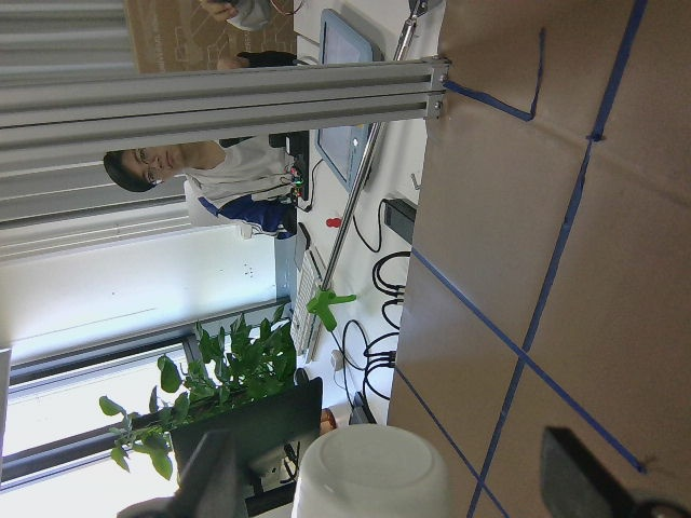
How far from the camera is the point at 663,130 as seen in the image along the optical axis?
0.37 meters

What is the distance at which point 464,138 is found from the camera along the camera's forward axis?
577mm

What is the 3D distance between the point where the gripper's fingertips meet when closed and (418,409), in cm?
69.8

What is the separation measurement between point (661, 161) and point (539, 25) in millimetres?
168

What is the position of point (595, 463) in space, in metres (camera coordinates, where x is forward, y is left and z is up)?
(0.122, -0.060, -0.050)

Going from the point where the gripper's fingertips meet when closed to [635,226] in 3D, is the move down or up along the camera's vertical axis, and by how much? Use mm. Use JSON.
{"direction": "up", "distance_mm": 84}

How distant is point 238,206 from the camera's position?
1706 millimetres

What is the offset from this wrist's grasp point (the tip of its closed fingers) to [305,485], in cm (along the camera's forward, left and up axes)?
(2.1, 2.7, -2.4)

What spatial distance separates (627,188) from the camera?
0.41 meters

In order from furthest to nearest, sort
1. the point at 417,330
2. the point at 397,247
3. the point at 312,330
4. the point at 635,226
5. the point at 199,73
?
the point at 312,330
the point at 397,247
the point at 417,330
the point at 199,73
the point at 635,226

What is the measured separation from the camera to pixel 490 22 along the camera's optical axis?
0.50 m

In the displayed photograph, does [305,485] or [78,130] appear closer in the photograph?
[305,485]

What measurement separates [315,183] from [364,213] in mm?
256

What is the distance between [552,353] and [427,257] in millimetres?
233

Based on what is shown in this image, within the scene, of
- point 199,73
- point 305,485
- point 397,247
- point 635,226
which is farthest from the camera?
point 397,247

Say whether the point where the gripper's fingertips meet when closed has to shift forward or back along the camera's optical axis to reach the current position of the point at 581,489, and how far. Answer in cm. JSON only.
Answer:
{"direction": "back", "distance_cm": 4.1}

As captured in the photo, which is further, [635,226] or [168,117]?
[168,117]

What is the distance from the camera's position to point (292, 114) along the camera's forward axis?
514 millimetres

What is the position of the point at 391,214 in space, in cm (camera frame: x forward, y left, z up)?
(87.1, -7.6, 7.8)

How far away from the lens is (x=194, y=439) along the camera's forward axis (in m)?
0.96

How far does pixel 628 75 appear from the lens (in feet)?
1.27

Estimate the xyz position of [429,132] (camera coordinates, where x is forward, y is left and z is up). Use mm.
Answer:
(632, -102, 160)

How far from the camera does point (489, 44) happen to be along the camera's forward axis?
512mm

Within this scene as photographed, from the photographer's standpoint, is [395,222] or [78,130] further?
[395,222]

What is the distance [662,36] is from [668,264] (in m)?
0.17

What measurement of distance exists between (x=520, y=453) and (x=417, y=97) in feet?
1.43

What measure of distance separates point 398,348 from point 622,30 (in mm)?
574
